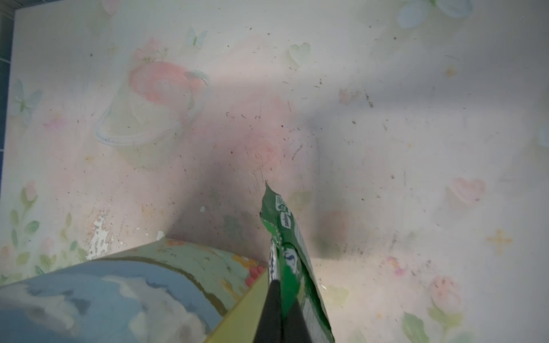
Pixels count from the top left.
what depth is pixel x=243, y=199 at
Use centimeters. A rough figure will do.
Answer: The depth is 32 cm.
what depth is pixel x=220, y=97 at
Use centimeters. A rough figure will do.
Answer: The depth is 34 cm.
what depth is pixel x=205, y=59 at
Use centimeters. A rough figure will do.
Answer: The depth is 35 cm.
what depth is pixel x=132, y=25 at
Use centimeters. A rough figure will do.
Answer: The depth is 40 cm.
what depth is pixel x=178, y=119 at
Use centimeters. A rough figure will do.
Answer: The depth is 36 cm.
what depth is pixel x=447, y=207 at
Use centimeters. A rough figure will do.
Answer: The depth is 25 cm.
